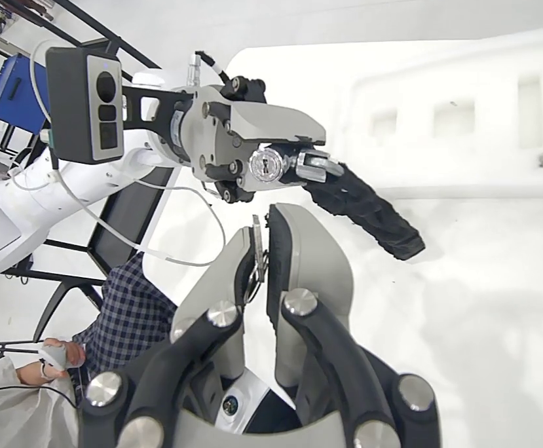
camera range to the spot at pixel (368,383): 6.5 cm
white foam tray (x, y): (517,183)
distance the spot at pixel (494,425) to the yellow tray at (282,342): no yellow tray visible
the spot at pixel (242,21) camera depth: 174.2 cm
